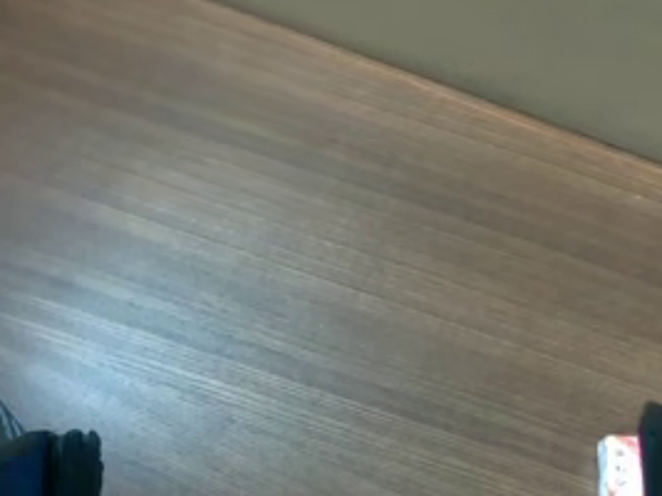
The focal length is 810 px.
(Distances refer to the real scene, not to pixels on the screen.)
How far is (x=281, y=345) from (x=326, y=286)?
47 mm

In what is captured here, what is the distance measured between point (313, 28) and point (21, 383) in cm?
31.7

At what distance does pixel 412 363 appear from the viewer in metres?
0.50

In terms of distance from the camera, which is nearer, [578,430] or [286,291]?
[578,430]

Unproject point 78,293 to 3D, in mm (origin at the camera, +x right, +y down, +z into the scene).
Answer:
(-153, 27, 538)

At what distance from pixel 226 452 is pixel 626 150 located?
0.34 meters

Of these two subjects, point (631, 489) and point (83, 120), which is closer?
point (631, 489)

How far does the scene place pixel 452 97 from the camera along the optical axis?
0.59 meters

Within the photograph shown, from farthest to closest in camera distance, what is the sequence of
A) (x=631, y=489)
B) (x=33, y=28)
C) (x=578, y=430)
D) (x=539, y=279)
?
(x=33, y=28) → (x=539, y=279) → (x=578, y=430) → (x=631, y=489)

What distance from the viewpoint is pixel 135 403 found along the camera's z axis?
0.50 meters

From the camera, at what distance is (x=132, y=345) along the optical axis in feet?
1.71

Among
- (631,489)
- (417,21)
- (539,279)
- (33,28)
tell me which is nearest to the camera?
(631,489)

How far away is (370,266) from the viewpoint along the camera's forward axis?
0.53 m

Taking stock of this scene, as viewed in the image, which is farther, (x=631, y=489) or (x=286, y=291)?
(x=286, y=291)

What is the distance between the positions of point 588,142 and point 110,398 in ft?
1.18

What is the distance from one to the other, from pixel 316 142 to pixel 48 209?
0.591ft

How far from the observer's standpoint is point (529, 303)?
51.4cm

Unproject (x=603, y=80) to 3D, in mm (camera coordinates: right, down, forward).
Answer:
(186, -114, 522)

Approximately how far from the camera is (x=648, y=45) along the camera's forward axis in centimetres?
47.9

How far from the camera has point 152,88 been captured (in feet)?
2.01

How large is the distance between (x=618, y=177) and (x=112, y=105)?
36.7cm

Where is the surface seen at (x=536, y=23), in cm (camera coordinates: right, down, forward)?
(13.6, -14.9, 51.2)

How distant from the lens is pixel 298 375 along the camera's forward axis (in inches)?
19.81
